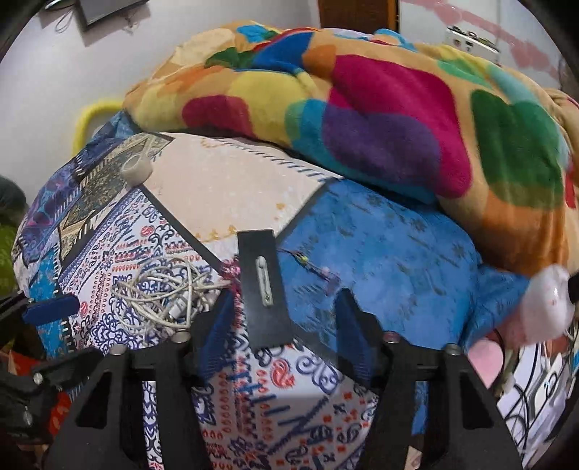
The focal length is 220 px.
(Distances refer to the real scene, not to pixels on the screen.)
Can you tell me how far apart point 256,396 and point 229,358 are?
0.028m

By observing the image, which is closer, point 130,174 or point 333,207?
point 333,207

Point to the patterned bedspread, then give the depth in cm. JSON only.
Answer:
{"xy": [224, 195], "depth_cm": 17.9}

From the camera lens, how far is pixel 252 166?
191mm

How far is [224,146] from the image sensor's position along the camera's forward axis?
0.708 feet

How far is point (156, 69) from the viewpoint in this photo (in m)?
0.420

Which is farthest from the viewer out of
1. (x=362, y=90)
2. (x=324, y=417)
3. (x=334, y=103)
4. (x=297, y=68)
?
(x=297, y=68)

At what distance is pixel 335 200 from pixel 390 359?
0.118 meters

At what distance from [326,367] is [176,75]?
21.62 inches

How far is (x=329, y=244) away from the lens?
141 millimetres

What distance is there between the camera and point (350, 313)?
92mm

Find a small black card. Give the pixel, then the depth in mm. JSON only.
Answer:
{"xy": [264, 289], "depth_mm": 125}

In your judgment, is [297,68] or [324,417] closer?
[324,417]

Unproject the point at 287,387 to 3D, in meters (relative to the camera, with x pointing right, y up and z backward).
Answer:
(0.003, -0.080, -0.101)

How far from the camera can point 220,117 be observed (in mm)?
263

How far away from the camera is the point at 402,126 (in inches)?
6.04

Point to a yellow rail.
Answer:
(91, 116)

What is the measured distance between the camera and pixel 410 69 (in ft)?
0.506

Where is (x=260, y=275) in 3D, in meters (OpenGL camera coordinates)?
(-0.013, -0.021, -0.129)

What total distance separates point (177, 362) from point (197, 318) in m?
0.027

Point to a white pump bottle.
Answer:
(550, 297)
